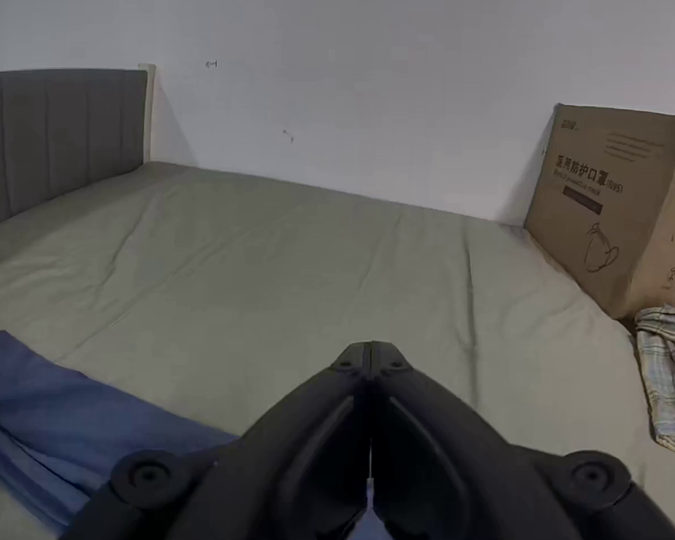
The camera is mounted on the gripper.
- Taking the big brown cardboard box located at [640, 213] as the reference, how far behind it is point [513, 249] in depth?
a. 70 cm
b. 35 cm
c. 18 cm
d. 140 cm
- b. 35 cm
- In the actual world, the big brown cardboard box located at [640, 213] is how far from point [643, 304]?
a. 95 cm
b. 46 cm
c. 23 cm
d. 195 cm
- c. 23 cm
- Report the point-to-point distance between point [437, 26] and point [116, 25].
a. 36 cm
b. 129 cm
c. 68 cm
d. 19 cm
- b. 129 cm
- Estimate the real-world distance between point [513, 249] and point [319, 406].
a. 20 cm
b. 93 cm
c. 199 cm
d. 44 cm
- b. 93 cm
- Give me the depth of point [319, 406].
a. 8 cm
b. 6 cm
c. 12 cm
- a. 8 cm
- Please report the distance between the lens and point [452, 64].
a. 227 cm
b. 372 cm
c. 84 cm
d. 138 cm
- c. 84 cm
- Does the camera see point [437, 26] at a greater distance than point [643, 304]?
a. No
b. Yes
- b. Yes
